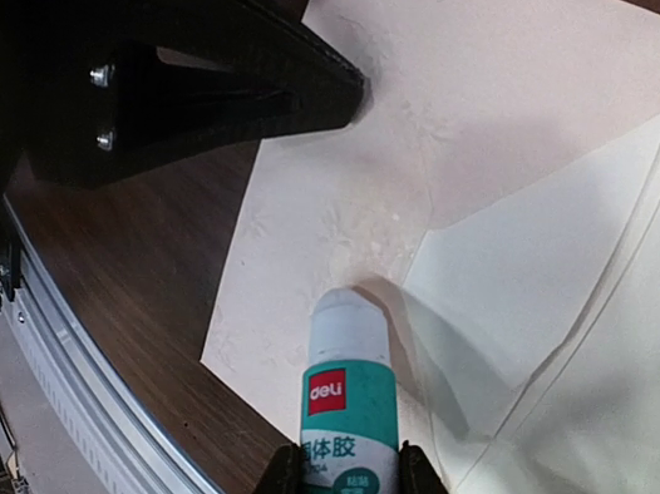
Operator: Nearer to camera: pixel column 638, row 134, or pixel column 15, row 235?
Robot: Pixel column 638, row 134
Operator: Is pixel column 474, row 13 or pixel column 306, row 13 the nearer one?
Robot: Pixel column 474, row 13
Operator: Straight-line distance, pixel column 496, row 359 to pixel column 561, row 453? (in centimeters)
Robot: Around 3.3 cm
Operator: I'd like the distance from the camera to pixel column 561, row 453. (in centimeters)
Robot: Around 9.0 cm
Operator: What distance is pixel column 496, row 359 from the camera at? (in centimeters)
Robot: Around 9.9 cm
